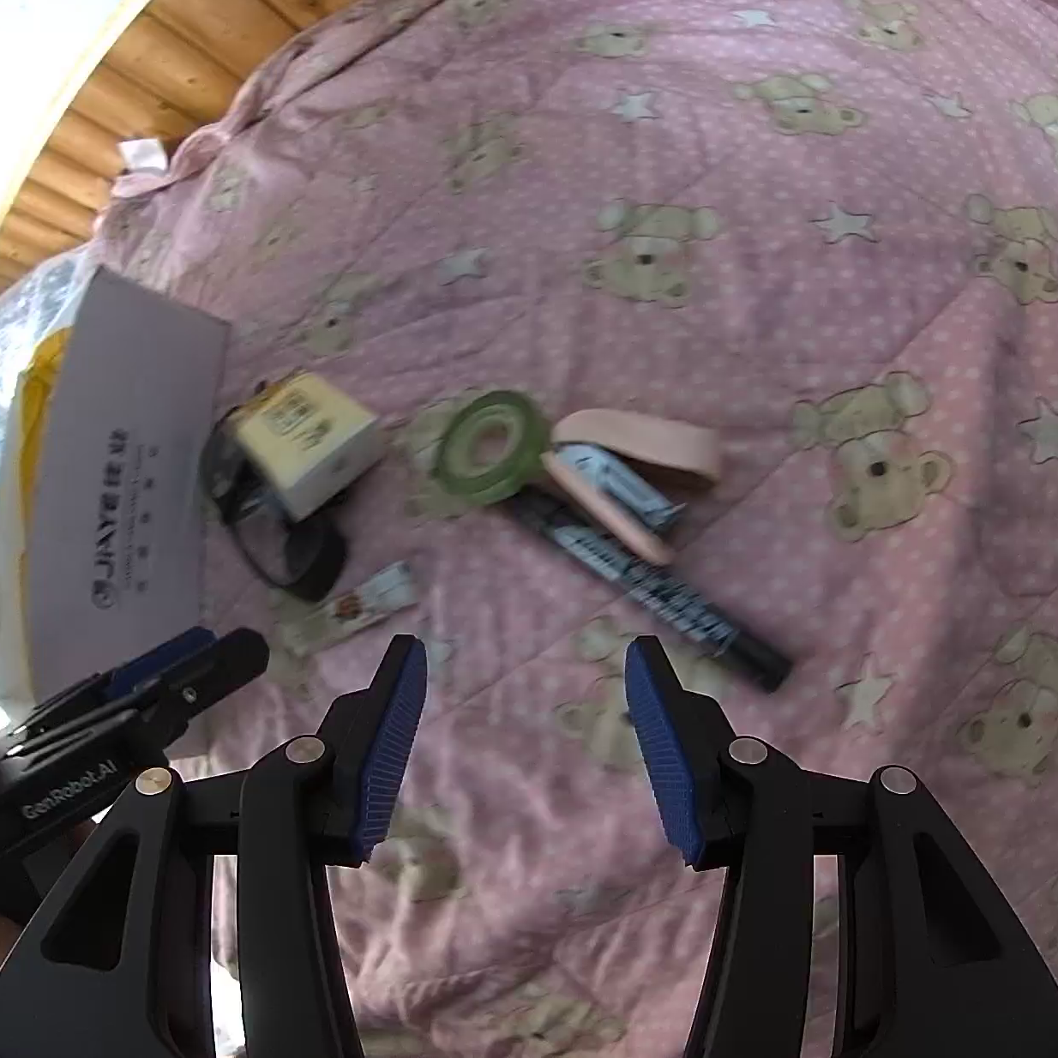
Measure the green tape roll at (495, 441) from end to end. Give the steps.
Physical size ~ 4.8 cm
Edges: (476, 504), (511, 391)
Size in pixels = sqrt((511 - 476)**2 + (504 - 391)**2) = 118 px
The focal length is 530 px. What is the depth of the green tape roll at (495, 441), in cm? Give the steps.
Distance = focal length * physical size / size in pixels = 530 * 4.8 / 118 = 21.6 cm
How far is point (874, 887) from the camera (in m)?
0.047
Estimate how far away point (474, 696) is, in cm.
20.8
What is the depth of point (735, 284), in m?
0.186
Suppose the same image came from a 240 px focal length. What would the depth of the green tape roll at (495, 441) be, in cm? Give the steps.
Distance = focal length * physical size / size in pixels = 240 * 4.8 / 118 = 9.8 cm
